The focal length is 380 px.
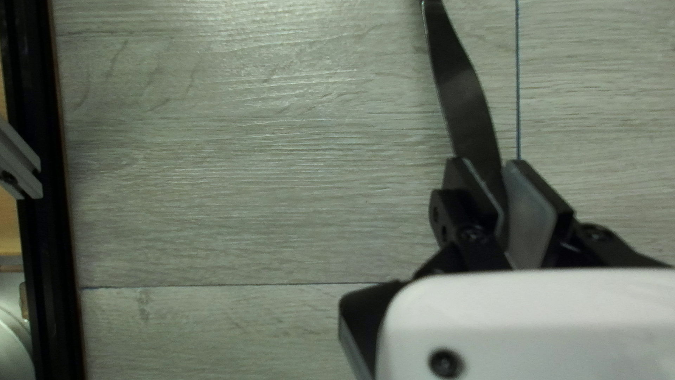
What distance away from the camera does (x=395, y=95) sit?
9.64 inches

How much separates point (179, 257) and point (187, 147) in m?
0.08

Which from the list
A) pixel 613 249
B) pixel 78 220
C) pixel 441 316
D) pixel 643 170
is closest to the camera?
pixel 441 316

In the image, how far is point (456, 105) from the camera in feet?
0.60

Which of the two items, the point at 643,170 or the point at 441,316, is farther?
the point at 643,170

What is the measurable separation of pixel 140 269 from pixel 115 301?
3.0cm

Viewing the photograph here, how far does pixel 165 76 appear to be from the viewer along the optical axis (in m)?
0.26

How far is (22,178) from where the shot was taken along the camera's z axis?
237 millimetres

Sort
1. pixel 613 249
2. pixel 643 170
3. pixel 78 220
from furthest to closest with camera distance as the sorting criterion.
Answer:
pixel 78 220
pixel 643 170
pixel 613 249

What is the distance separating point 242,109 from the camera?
0.25 metres

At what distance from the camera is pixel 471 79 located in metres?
0.18

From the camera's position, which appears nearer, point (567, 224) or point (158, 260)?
point (567, 224)

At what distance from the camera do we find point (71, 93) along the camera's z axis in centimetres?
26.2

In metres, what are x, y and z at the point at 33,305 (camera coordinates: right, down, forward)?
(-0.202, 0.080, 0.255)

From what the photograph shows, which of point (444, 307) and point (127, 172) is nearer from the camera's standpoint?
point (444, 307)

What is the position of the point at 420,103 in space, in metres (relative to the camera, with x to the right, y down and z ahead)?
(0.057, -0.054, 0.244)

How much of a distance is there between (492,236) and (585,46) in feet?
0.62

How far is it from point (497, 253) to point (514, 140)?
15.7cm

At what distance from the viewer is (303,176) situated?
9.97 inches

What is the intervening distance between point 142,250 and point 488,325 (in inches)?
9.97

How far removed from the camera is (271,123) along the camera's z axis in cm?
25.2

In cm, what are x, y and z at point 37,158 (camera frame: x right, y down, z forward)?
(-19.2, -1.9, 24.6)

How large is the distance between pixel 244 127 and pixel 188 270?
0.11m
